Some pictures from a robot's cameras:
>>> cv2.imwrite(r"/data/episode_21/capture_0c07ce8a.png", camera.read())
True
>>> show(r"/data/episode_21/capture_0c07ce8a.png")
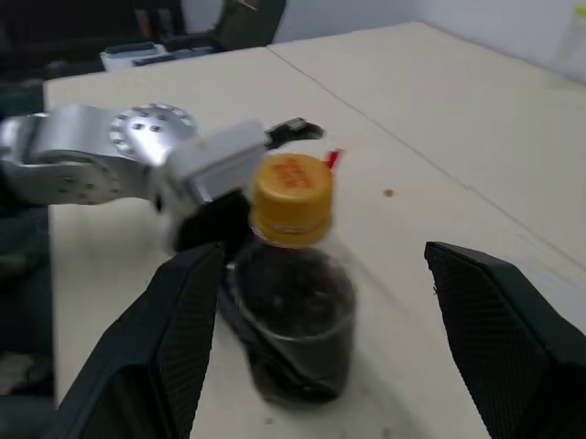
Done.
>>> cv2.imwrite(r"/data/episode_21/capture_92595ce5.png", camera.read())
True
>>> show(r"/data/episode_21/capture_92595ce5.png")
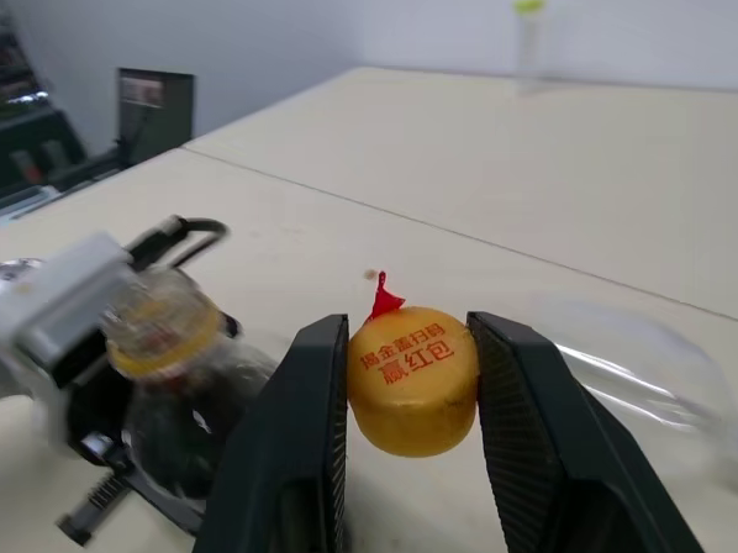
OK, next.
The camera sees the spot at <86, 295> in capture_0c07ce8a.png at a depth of 0.292 metres.
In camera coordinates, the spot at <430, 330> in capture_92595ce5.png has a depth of 0.095 metres.
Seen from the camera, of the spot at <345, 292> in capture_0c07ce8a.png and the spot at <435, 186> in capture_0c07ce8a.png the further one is the spot at <435, 186> in capture_0c07ce8a.png.
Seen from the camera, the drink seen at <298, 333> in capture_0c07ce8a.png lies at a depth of 0.145 metres.
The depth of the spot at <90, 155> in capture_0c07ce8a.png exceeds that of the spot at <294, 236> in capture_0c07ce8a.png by 0.096 metres.
